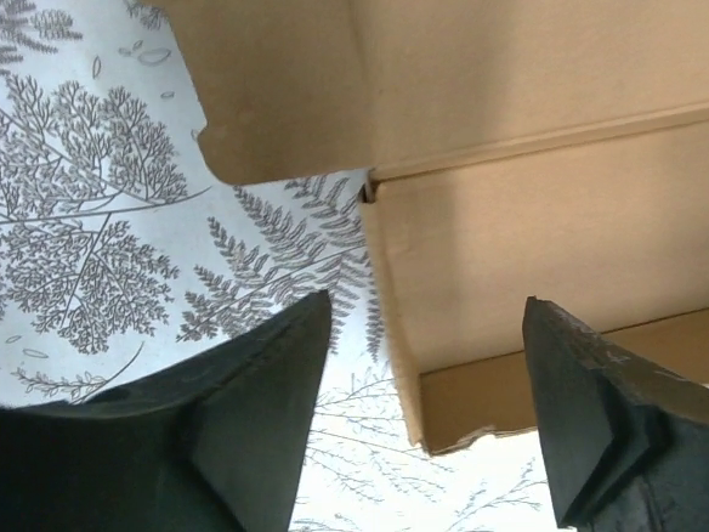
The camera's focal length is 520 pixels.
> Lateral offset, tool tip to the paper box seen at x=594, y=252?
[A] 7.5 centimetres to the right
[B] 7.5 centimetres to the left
A
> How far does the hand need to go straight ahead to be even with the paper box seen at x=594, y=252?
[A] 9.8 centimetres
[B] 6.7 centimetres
B
